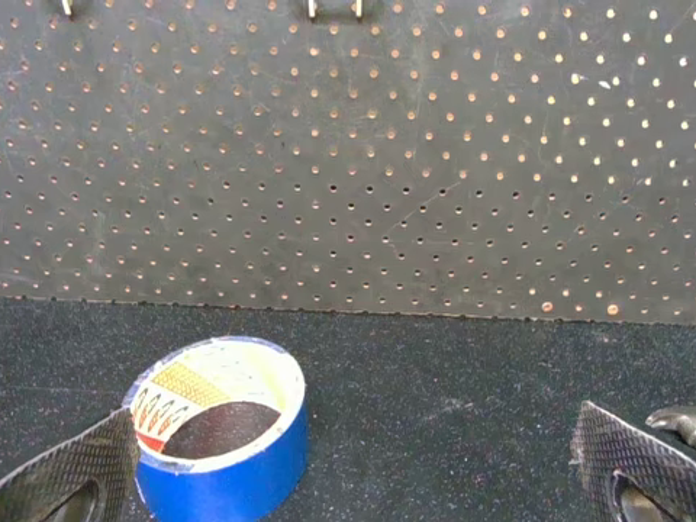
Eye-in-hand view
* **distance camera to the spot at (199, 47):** 30.2 cm
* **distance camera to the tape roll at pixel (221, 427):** 28.1 cm
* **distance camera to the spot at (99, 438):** 8.3 cm
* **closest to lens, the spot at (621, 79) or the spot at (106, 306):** the spot at (621, 79)
